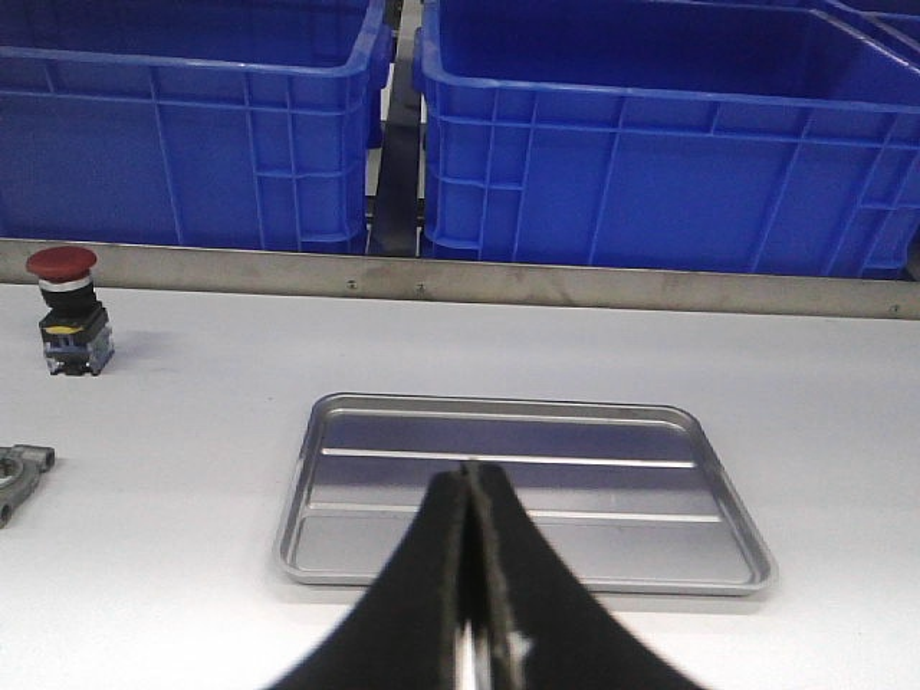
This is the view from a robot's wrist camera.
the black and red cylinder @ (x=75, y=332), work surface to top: 3.0 inches
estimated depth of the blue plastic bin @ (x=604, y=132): 20.5 inches
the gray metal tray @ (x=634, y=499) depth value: 15.1 inches
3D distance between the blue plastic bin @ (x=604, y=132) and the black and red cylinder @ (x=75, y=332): 15.0 inches
